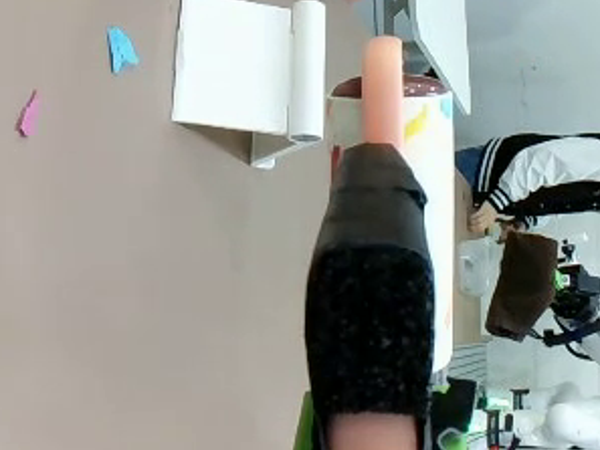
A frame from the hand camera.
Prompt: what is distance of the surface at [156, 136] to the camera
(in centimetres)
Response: 48.8 centimeters

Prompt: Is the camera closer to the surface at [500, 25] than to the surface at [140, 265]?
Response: no

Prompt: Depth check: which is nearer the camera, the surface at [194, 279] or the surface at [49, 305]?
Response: the surface at [49, 305]

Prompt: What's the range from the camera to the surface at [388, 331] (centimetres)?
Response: 9.5 centimeters

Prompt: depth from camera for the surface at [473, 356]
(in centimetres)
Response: 267.9 centimeters

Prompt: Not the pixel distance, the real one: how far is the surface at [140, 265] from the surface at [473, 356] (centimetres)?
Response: 238.5 centimeters

